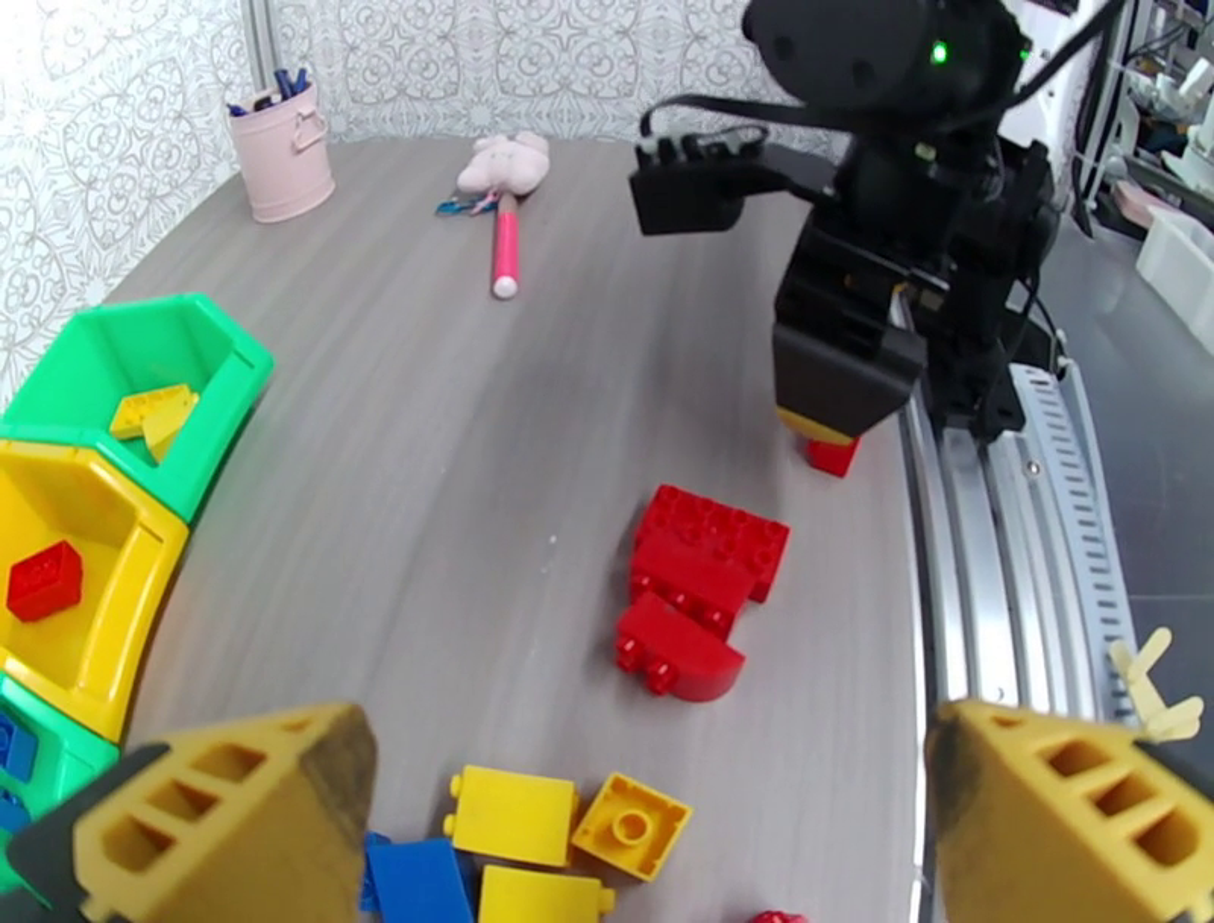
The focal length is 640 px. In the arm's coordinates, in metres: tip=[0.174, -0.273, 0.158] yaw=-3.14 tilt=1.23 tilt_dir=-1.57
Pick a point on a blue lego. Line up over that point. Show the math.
Blue lego: at (424, 879)
Spot straight below the gripper: (636, 843)
Gap right in the picture ≈ -0.071 m
Gap up in the picture ≈ -0.021 m
Picture right, in the arm's axes = (cos(yaw), sin(yaw)) = (cos(-3.14), sin(-3.14)) = (-1.000, -0.002)
Picture up, in the arm's axes = (-sin(yaw), cos(yaw)) = (0.002, -1.000)
Move = gap right · picture right + gap up · picture up = -0.071 · (-1.000, -0.002) + (-0.021) · (0.002, -1.000) = (0.071, 0.021) m
Goal = tip + move = (0.174, -0.273) + (0.071, 0.021) = (0.245, -0.252) m
Distance to move = √(0.071² + 0.021²) = 0.074 m
Lined up to begin with (within 0.02 m)? 0.074 ≥ 0.02, so no
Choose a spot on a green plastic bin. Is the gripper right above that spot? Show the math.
Green plastic bin: at (120, 351)
Spot straight below the gripper: (636, 843)
Gap right in the picture ≈ -0.352 m
Gap up in the picture ≈ 0.235 m
Picture right, in the arm's axes = (cos(yaw), sin(yaw)) = (cos(-3.14), sin(-3.14)) = (-1.000, -0.002)
Picture up, in the arm's axes = (-sin(yaw), cos(yaw)) = (0.002, -1.000)
Move = gap right · picture right + gap up · picture up = -0.352 · (-1.000, -0.002) + 0.235 · (0.002, -1.000) = (0.352, -0.234) m
Goal = tip + move = (0.174, -0.273) + (0.352, -0.234) = (0.526, -0.507) m
Distance to move = √(0.352² + (-0.234)²) = 0.423 m
Lined up (within 0.02 m)? 0.423 ≥ 0.02, so no
